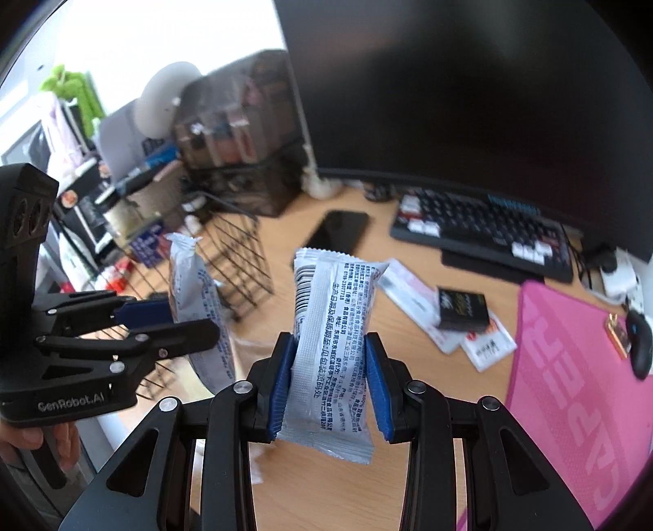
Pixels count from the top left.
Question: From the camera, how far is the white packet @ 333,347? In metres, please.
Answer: 0.109 metres

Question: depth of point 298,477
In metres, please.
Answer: 0.180 metres

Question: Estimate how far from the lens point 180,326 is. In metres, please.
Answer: 0.119 metres

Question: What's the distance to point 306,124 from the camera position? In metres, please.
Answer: 0.294 metres

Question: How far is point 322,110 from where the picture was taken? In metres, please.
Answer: 0.268 metres

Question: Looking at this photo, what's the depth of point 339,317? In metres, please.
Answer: 0.116 metres

